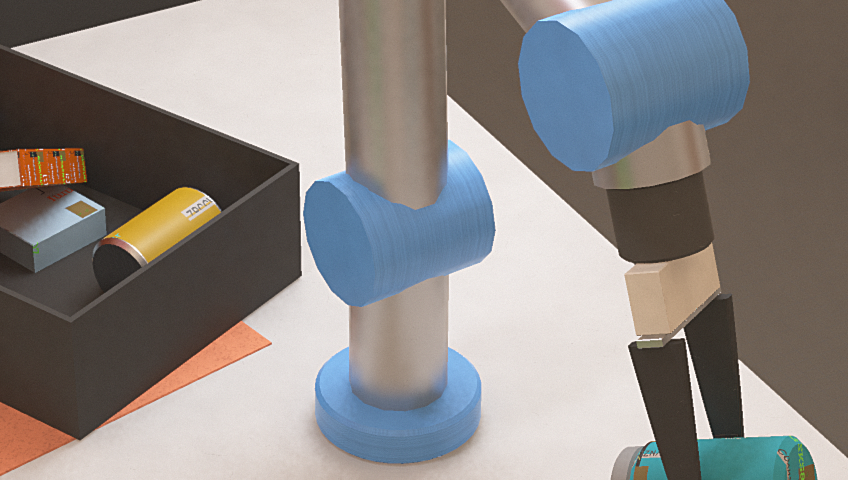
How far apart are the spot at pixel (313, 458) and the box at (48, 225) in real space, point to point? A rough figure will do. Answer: 0.4m.
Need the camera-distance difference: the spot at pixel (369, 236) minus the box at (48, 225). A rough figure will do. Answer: -0.4m.
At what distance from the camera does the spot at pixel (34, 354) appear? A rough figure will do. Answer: 2.2m.
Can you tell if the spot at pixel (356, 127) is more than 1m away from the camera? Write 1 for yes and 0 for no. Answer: 1
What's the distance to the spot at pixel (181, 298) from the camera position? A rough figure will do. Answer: 2.3m.
